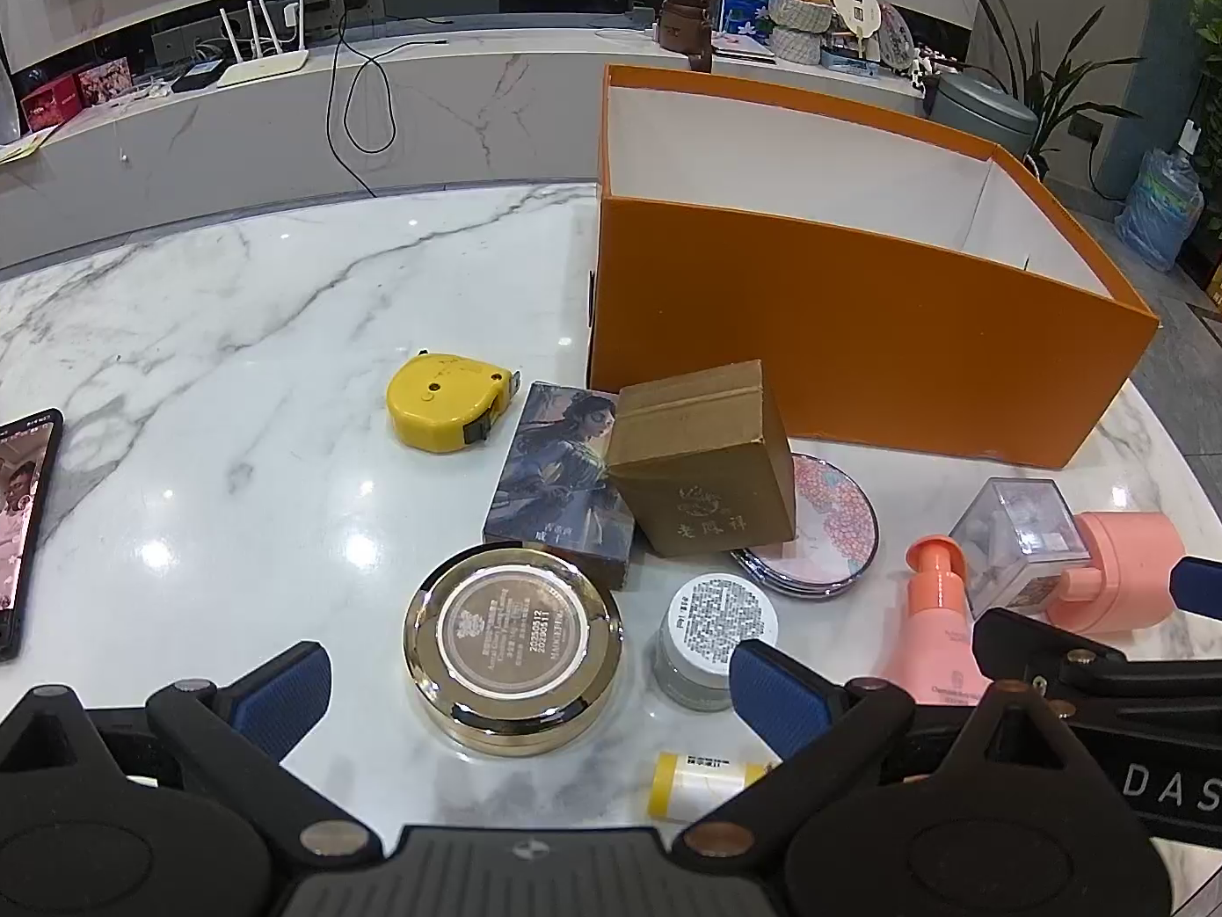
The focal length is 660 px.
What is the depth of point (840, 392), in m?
0.280
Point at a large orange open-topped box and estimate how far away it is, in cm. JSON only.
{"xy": [914, 294], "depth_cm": 23.2}
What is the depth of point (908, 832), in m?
0.053
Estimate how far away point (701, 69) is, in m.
1.112
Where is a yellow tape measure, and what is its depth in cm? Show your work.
Location: (446, 402)
Edge pixels: (387, 389), (498, 417)
Apparent size = sqrt((498 - 387)^2 + (417 - 389)^2) = 114 px
Real size ≈ 5.5 cm
Distance from the camera = focal length * real size / apparent size = 660 * 5.5 / 114 = 31.8 cm
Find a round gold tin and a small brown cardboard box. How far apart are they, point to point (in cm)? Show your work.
Round gold tin: pixel (514, 640), depth ≈ 21.5 cm
Small brown cardboard box: pixel (700, 449), depth ≈ 21.4 cm
Gap in the image plane ≈ 8.8 cm
Depth gap = 21.5 - 21.4 = 0.1 cm
Distance = sqrt(gap in the image plane^2 + depth gap^2) = sqrt(8.8^2 + 0.1^2) = 8.8 cm
